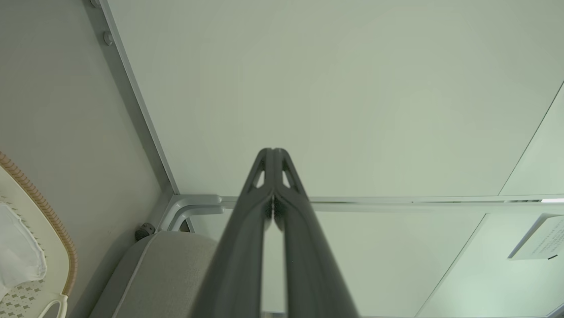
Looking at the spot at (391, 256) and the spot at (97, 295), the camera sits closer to the spot at (97, 295).
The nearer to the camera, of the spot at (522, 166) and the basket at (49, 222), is the basket at (49, 222).
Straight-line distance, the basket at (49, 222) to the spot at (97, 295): four hundred three millimetres.
